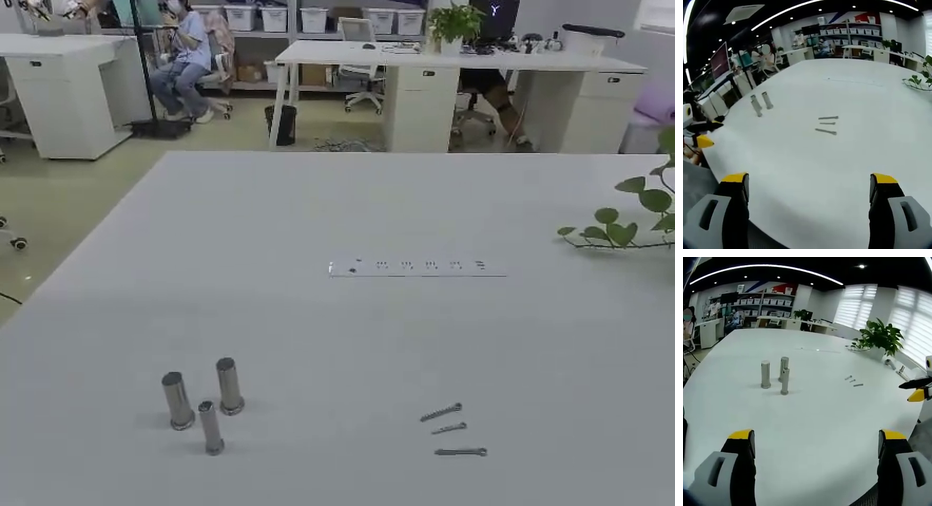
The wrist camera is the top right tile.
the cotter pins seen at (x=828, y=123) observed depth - 10.8 in
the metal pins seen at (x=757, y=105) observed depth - 15.1 in
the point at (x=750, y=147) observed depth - 10.5 in
